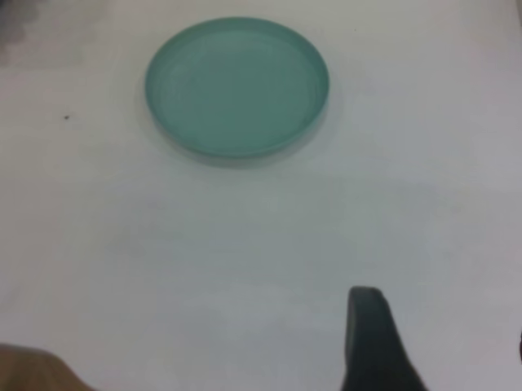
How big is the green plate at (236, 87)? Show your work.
True span ≈ 19.8 cm
Opposite edges: (146, 87), (328, 87)
Span in pixels = 328 - 146 = 182 px
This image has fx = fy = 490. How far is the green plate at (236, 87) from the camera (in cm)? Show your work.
Depth = focal length × true span / span in pixels = 490 × 19.8 / 182 = 53.3 cm
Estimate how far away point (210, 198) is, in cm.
49.2
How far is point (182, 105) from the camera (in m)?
0.540
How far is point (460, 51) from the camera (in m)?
0.595
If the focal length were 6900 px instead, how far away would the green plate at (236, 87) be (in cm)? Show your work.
Depth = focal length × true span / span in pixels = 6900 × 19.8 / 182 = 750.7 cm
